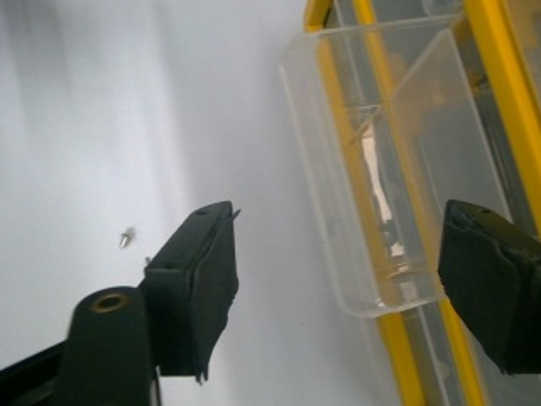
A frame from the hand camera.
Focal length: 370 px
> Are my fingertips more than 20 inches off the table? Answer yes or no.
no
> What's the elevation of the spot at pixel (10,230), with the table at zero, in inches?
It's 0.0 inches up.
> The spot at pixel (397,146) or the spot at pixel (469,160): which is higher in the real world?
It's the spot at pixel (469,160).
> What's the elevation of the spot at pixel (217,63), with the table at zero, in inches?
Its height is 0.0 inches.
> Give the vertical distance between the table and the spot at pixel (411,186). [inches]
Its height is 4.6 inches.
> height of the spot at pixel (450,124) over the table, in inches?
It's 6.6 inches up.
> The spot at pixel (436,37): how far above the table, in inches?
Its height is 7.4 inches.
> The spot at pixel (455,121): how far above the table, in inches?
It's 6.8 inches up.
